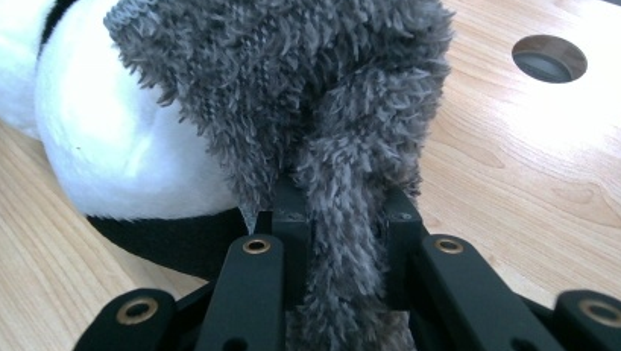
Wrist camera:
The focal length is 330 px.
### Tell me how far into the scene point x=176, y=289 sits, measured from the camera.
18.2 centimetres

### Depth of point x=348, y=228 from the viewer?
7.7 centimetres

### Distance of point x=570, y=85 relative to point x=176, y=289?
28.8 centimetres

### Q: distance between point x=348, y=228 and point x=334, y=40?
4.6 centimetres

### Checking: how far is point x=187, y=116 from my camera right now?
8.7 centimetres

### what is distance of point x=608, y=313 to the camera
5.6 centimetres

